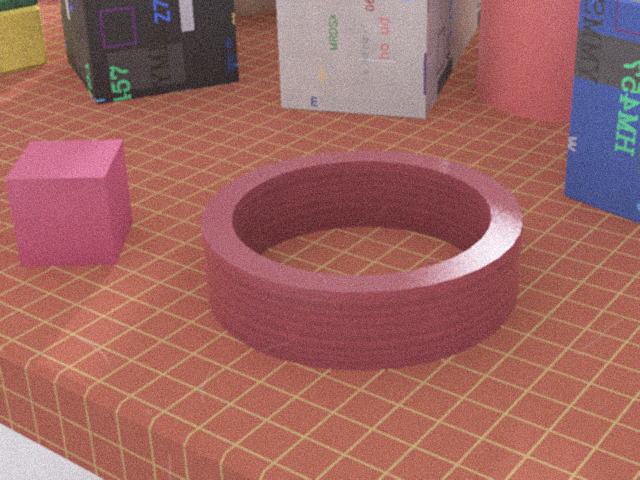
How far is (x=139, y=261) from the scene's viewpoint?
0.342 m

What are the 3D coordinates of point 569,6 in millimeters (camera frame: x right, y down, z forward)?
(97, -91, 416)

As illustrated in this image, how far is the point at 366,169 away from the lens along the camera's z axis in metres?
0.349

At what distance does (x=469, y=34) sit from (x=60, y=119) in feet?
0.682

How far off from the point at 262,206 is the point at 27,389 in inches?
3.61

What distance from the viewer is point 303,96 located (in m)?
0.456

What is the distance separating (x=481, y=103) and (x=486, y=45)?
0.025m

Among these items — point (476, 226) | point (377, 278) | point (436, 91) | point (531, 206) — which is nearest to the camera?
point (377, 278)

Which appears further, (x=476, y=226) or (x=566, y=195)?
(x=566, y=195)

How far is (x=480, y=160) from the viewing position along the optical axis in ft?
1.331

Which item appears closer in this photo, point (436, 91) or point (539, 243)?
point (539, 243)

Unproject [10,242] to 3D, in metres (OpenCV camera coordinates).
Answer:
(-0.103, 0.001, 0.357)

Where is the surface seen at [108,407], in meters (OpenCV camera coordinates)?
(-0.054, 0.043, 0.275)

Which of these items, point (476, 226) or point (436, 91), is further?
point (436, 91)

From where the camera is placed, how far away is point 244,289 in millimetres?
288

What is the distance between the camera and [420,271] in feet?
0.923

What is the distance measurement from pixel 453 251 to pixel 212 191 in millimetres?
96

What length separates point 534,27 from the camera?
42.5 centimetres

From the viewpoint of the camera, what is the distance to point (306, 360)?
0.286 metres

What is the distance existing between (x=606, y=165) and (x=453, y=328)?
10.5cm

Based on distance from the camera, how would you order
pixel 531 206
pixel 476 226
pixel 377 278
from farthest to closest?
pixel 531 206 → pixel 476 226 → pixel 377 278

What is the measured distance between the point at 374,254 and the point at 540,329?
2.54 inches

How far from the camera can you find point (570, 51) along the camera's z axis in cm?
42.3
